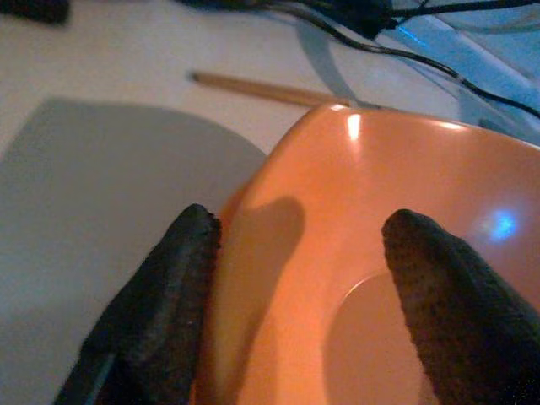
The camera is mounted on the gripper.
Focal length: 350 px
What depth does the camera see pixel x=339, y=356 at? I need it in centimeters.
I'd say 12.7 centimeters.
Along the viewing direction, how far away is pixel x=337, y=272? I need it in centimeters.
The camera is 13.6 centimeters from pixel x=337, y=272.
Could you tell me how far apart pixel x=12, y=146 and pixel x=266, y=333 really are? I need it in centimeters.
Looks like 13.0 centimeters.
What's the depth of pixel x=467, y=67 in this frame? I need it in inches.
About 15.1 inches from the camera.
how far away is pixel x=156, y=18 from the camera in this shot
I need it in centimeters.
I'd say 22.2 centimeters.
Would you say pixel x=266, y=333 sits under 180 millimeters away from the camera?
Yes
